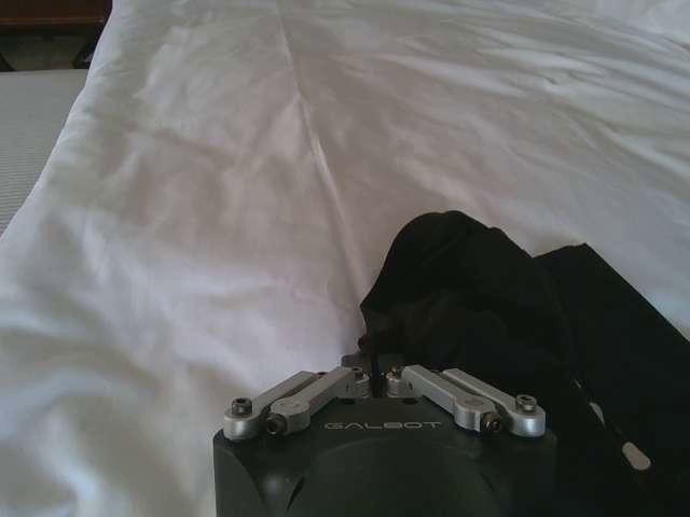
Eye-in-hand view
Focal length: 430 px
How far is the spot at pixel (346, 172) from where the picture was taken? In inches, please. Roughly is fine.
16

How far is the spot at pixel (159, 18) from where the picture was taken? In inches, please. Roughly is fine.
32

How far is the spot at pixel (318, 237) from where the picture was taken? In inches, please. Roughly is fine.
13

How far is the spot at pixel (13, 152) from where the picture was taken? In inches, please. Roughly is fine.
30

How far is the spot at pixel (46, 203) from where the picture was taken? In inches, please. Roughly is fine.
15

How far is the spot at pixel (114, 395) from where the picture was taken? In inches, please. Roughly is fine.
10

